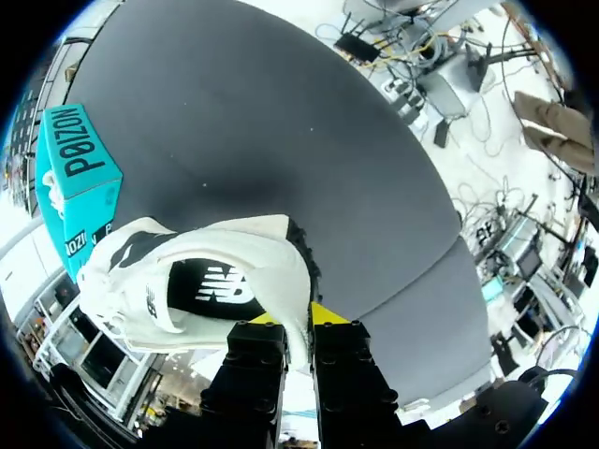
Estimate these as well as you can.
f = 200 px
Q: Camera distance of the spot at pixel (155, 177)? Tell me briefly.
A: Close to 27.2 centimetres.
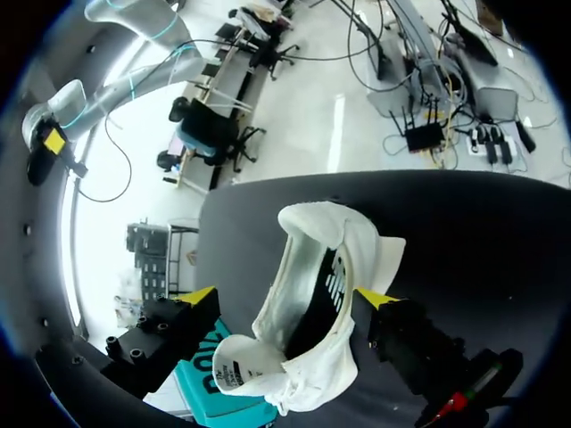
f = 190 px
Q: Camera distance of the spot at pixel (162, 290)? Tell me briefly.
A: Close to 213.6 centimetres.
